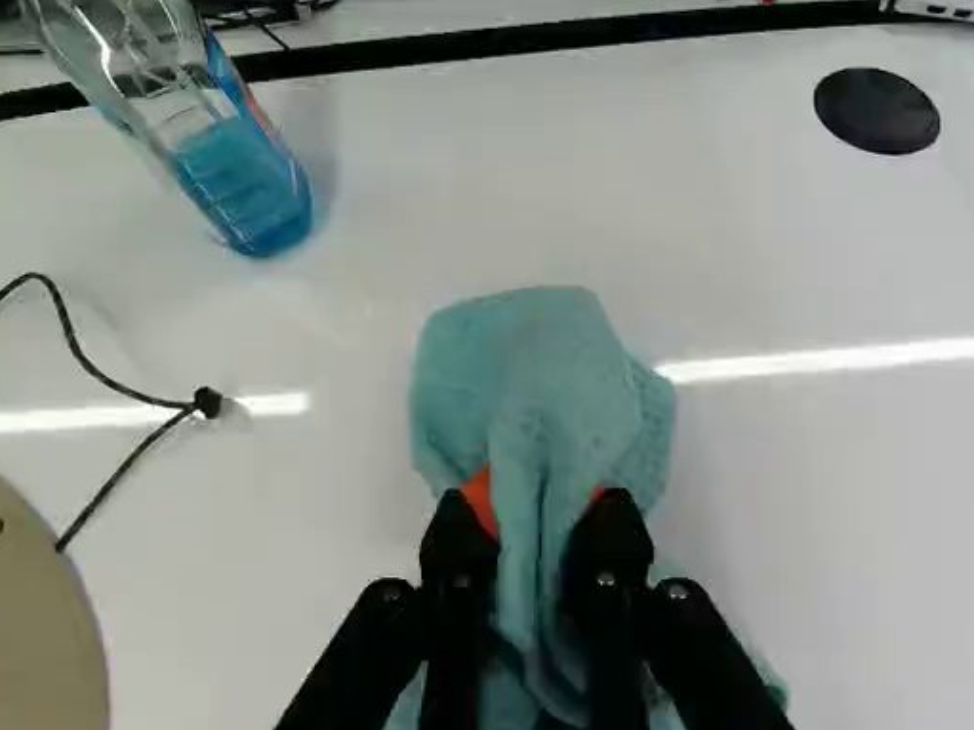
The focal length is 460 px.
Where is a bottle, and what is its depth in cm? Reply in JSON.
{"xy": [113, 18], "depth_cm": 18.0}
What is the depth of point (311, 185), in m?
0.32
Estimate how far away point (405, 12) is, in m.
0.38
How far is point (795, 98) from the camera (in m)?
0.34
